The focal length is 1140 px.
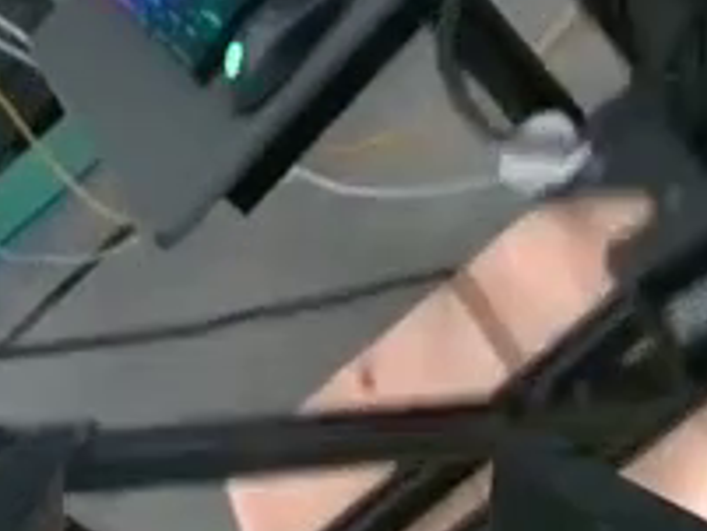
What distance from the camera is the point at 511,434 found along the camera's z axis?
0.517 metres

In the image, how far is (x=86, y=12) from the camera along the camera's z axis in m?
1.225

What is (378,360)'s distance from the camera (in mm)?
698

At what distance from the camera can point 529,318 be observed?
2.098 feet

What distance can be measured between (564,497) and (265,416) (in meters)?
0.405

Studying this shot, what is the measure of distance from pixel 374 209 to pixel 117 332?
74.6 cm

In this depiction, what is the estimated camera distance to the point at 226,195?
84.0 cm

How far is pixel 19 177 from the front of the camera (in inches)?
136.28

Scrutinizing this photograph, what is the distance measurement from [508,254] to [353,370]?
0.383 ft

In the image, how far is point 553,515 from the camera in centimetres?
9.2

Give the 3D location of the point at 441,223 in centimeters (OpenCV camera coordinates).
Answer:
(15.1, -7.6, 214.8)

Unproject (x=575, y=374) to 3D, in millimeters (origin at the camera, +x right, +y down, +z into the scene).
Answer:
(101, 52, 559)

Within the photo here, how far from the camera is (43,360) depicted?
2.837 m

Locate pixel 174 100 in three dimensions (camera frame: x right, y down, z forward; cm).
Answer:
(-15.3, -13.9, 95.0)

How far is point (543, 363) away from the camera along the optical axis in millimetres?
582
